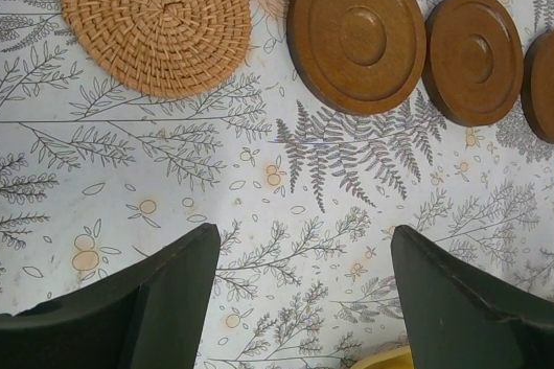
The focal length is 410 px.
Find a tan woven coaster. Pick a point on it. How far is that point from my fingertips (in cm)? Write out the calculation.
Where the fingertips would meet: pixel (303, 232), depth: about 14.9 cm
Tan woven coaster: pixel (155, 0), depth: about 22.2 cm
Ahead = object depth - fingertip depth = 22.2 - 14.9 = 7.3 cm
Right of the fingertips: about -8.4 cm
Down from the fingertips: about -11.8 cm
Total distance = sqrt(ahead^2 + right^2 + down^2) = sqrt(7.3^2 + (-8.4)^2 + (-11.8)^2) = 16.2 cm
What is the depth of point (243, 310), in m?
0.259
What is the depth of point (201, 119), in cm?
24.1
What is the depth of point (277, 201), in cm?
26.6
